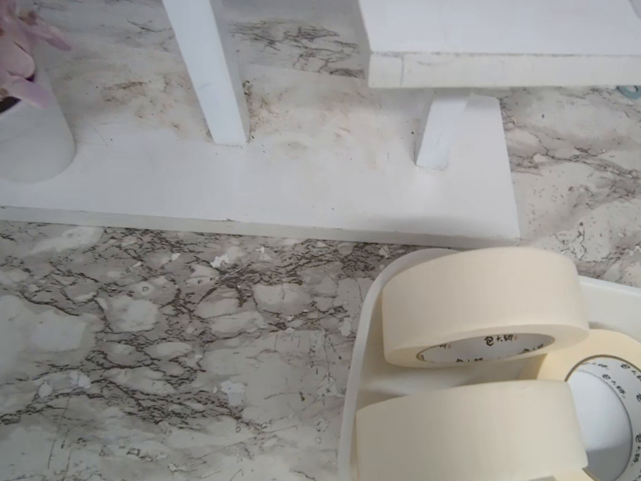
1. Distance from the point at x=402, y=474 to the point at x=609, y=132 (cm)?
Looks like 39.6cm.
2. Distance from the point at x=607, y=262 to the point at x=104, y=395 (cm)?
Looks like 38.9cm.
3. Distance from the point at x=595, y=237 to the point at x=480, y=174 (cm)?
Looks like 12.1cm.
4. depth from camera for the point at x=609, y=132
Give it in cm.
Estimated at 36.6cm.
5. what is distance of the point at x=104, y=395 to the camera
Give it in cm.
The camera is 26.6cm from the point at x=104, y=395.
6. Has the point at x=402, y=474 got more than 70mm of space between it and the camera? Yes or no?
yes
